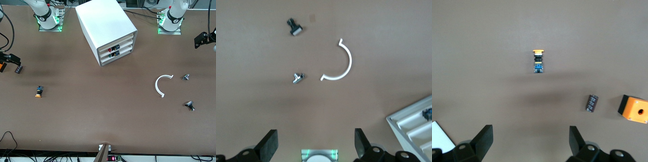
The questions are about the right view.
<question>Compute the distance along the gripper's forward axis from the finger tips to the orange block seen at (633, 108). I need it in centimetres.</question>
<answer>Looks like 28.1 cm.</answer>
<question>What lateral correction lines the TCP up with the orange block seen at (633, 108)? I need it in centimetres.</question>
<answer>Approximately 34.1 cm right.</answer>
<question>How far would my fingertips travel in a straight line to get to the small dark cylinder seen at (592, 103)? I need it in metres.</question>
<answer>That's about 0.387 m.</answer>
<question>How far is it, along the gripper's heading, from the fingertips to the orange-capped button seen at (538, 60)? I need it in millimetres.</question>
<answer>Roughly 301 mm ahead of the tips.</answer>
